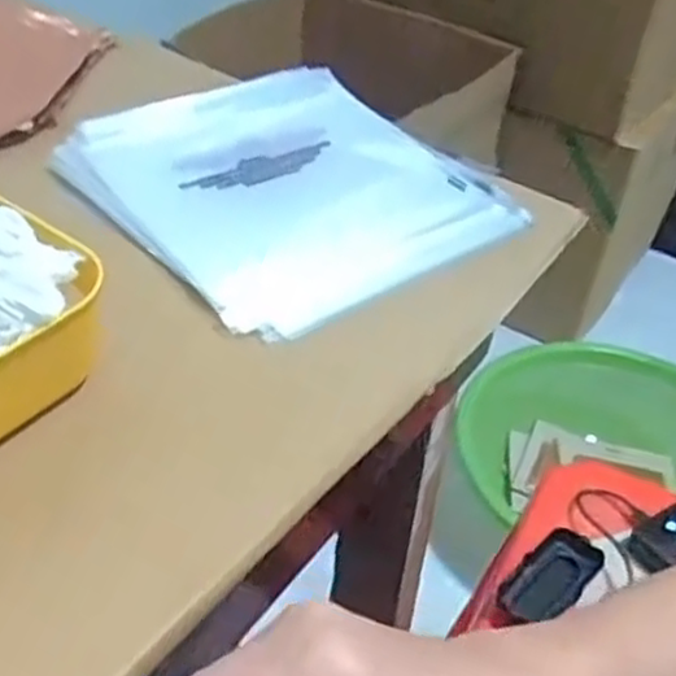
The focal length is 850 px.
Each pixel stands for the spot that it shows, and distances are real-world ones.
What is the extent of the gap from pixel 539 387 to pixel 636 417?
192 millimetres

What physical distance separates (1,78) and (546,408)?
1.166 metres

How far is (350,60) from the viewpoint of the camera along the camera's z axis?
1.726 metres

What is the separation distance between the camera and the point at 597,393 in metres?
1.580

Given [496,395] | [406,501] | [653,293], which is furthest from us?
[653,293]

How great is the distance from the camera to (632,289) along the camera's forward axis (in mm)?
2172

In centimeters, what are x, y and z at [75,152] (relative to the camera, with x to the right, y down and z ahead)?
(-17.1, -12.1, 54.3)

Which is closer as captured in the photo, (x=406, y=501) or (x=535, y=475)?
(x=406, y=501)

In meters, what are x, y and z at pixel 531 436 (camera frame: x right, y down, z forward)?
(0.346, 0.177, 1.548)

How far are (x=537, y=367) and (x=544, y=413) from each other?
87mm

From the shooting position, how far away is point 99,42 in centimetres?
68.3

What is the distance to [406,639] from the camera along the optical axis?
0.305m

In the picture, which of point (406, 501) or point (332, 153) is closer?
point (332, 153)

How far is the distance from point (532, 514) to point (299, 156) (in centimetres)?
45.3

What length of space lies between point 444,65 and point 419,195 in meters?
1.171

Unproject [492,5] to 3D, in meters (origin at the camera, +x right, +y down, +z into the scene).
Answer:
(0.263, -0.569, 1.473)

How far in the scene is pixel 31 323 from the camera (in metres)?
0.350

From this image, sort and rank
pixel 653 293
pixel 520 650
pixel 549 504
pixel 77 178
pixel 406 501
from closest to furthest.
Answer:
pixel 520 650 → pixel 77 178 → pixel 406 501 → pixel 549 504 → pixel 653 293

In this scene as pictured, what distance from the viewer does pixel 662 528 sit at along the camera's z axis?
818 mm

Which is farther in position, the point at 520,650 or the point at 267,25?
the point at 267,25

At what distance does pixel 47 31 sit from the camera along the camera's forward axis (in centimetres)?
68.4

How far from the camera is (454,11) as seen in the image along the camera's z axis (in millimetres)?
1482

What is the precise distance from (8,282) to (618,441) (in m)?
1.407
